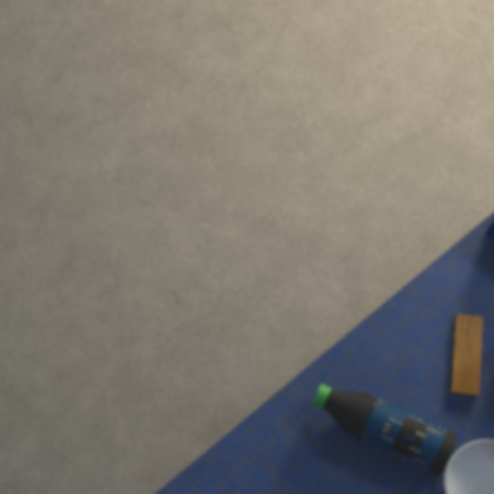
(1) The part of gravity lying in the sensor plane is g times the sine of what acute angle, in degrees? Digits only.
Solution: 22
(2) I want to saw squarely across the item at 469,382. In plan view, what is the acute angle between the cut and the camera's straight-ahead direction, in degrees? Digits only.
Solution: 82
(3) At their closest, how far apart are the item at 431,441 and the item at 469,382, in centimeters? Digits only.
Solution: 5
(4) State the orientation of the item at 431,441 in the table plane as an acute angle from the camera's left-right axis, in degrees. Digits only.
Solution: 26
